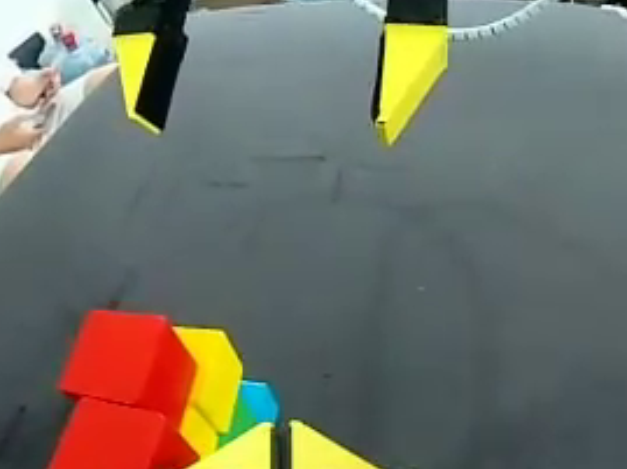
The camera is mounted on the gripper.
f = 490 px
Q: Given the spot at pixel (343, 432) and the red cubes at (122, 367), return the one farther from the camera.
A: spot at pixel (343, 432)
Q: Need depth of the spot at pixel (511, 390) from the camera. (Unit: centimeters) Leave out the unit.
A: 22.9
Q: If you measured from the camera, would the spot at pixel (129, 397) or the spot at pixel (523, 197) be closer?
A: spot at pixel (129, 397)
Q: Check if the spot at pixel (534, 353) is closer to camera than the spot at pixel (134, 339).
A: no
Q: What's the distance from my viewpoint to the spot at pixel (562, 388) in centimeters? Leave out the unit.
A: 22.3
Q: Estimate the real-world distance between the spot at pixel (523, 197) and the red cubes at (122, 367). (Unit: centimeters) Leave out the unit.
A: 28.5
